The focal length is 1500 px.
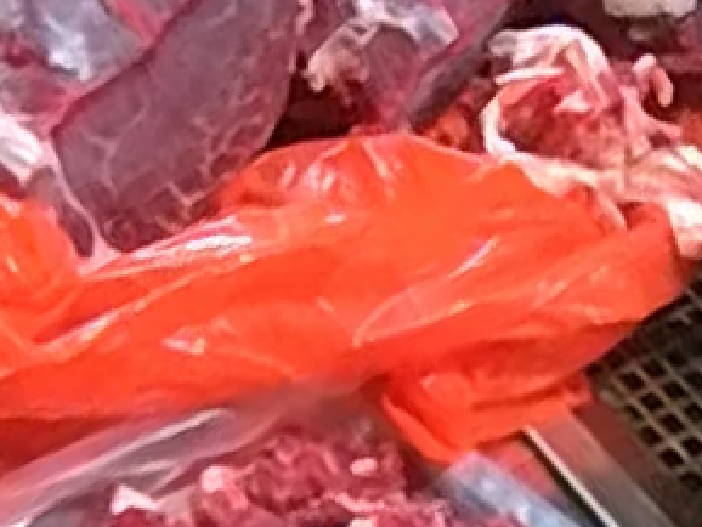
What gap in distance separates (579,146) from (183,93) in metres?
0.139

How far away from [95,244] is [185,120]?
0.047 meters

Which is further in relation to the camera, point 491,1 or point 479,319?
point 491,1

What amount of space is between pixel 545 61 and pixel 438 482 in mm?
159

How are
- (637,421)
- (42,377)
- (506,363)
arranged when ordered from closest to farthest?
(42,377) → (506,363) → (637,421)

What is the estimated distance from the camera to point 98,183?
0.457m

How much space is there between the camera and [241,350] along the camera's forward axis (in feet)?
1.451

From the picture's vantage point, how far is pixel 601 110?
0.503m

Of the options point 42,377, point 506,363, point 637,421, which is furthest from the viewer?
point 637,421

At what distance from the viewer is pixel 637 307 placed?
0.480 meters

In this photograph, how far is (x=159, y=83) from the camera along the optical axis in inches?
17.87

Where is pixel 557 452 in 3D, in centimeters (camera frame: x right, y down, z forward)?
(6.8, 6.2, 49.4)

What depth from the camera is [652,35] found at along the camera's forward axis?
53.7 cm

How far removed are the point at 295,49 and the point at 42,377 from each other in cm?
13.8

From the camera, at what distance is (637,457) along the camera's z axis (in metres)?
0.514

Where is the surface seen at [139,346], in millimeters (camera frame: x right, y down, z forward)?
(-61, 24, 431)

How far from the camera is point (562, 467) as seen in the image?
48.8 centimetres

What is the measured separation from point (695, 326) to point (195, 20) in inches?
8.91

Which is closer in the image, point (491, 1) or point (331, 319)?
point (331, 319)

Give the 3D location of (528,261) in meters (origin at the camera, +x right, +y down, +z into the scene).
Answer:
(0.056, -0.001, 0.469)

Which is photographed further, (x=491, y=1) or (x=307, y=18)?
(x=491, y=1)

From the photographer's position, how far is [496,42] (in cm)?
56.1

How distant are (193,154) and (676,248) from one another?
164 millimetres
